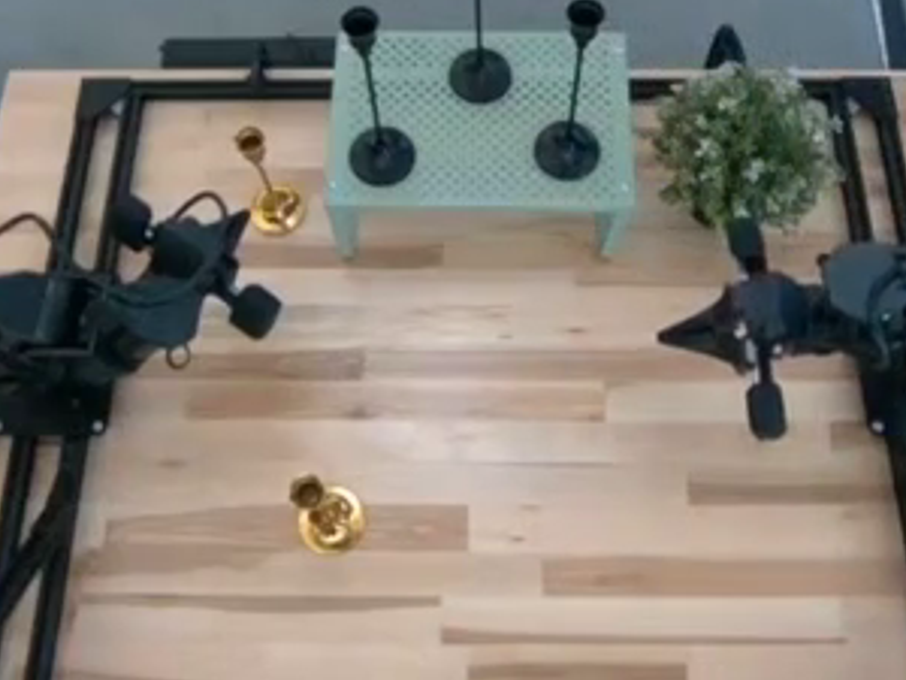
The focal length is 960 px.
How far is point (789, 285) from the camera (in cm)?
80.0
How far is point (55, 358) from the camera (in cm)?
82.0
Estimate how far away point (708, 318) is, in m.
0.856
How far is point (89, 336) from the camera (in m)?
0.827
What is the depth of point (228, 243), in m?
0.942
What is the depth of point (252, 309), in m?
0.902
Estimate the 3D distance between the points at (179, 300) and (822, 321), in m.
0.567
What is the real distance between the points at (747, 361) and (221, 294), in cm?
48.9
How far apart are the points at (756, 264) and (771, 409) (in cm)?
13.6
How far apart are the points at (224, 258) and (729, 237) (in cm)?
47.1
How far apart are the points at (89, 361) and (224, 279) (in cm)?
14.0
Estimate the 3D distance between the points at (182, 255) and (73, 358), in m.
0.124
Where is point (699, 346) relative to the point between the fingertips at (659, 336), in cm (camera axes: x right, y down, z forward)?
3.0, 0.5, -2.7
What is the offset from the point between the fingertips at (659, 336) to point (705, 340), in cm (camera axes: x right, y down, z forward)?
3.4, -0.1, -3.0
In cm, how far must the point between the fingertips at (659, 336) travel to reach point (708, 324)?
4.6
